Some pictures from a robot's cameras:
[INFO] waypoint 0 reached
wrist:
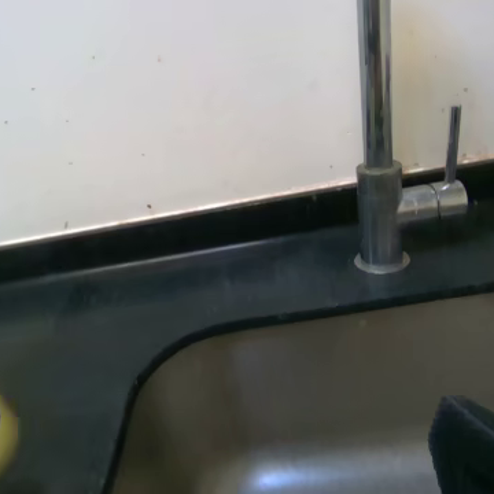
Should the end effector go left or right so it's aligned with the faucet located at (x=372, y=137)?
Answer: right
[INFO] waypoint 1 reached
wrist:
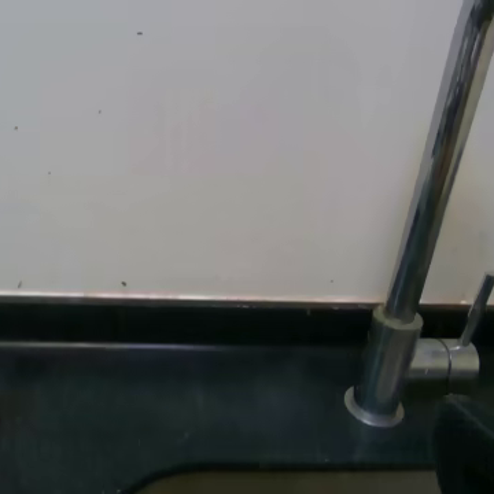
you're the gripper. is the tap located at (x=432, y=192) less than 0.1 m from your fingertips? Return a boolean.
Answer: False
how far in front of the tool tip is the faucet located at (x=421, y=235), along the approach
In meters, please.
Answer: 0.210
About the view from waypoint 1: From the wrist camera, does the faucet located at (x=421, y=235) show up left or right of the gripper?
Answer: right
